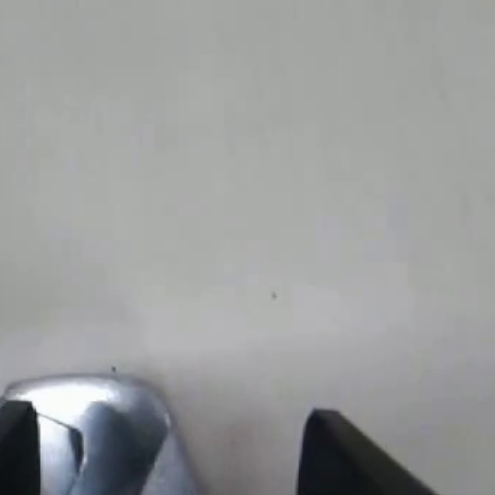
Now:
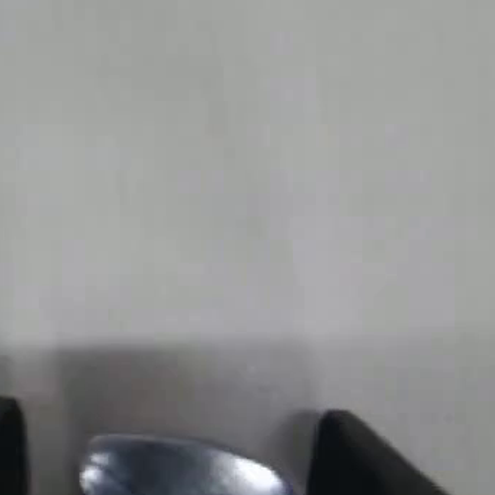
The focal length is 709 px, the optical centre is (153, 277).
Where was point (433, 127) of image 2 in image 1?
[208, 89]
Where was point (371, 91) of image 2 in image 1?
[159, 68]
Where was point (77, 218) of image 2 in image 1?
out of view
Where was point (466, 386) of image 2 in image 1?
[243, 276]
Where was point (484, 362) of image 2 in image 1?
[256, 258]
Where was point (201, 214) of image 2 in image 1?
[39, 172]
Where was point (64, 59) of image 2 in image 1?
out of view
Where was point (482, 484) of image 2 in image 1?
[259, 345]
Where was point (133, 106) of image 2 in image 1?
out of view
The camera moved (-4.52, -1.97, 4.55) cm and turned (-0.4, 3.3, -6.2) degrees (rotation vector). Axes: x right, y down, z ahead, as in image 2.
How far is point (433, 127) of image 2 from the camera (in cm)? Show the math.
In image 1: (208, 89)
Lens distortion: small
With the camera's turn undone = (208, 89) rotated by (0.4, -3.3, 6.2) degrees = (187, 89)
Disparity in x = 187 - 433 = -246 px
Pixels from centre = 187 - 153 = 34 px
Depth = (focal length * move right - pixels from centre * move ahead) / disparity = (709 * (-4.52) - 34 * 4.55) / (-246) = (-3204.68 - 154.7) / (-246) = -3359.38 / (-246) = 13.7 cm
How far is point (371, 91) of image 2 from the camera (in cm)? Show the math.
In image 1: (159, 68)
Lens distortion: small
With the camera's turn undone = (159, 68) rotated by (0.4, -3.3, 6.2) degrees = (141, 62)
Disparity in x = 141 - 371 = -230 px
Pixels from centre = 141 - 153 = -12 px
Depth = (focal length * move right - pixels from centre * move ahead) / disparity = (709 * (-4.52) - (-12) * 4.55) / (-230) = (-3204.68 - (-54.6)) / (-230) = -3150.08 / (-230) = 13.7 cm
